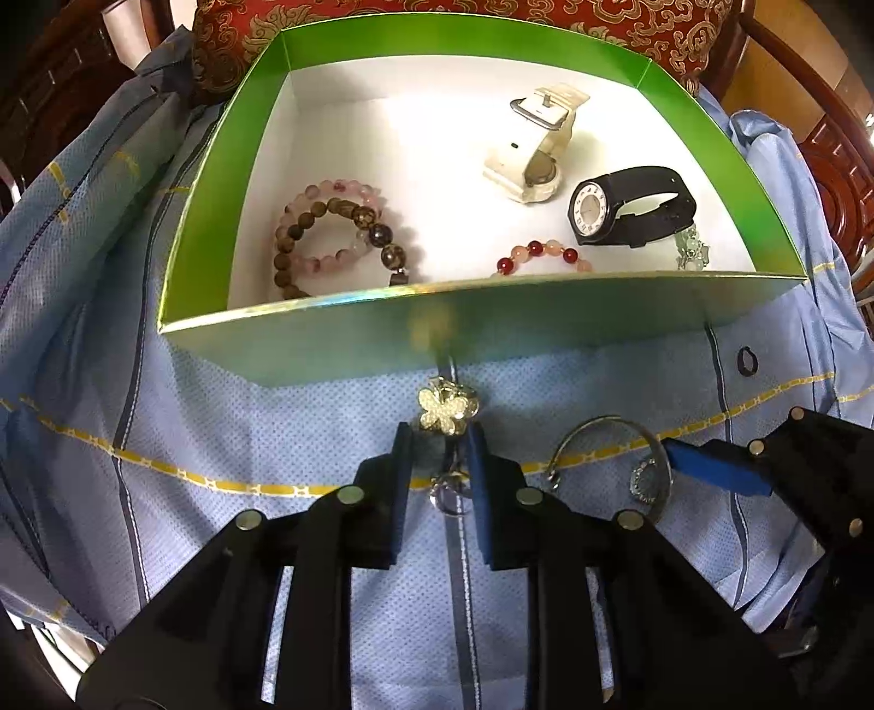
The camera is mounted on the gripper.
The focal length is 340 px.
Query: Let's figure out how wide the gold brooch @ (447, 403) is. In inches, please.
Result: ~0.9in
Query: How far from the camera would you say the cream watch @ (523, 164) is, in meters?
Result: ~0.128m
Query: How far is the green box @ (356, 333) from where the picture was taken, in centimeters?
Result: ~8.5cm
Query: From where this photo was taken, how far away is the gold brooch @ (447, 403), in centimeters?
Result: ~12.7cm
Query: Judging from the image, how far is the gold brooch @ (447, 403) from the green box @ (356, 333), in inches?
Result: ~2.1in
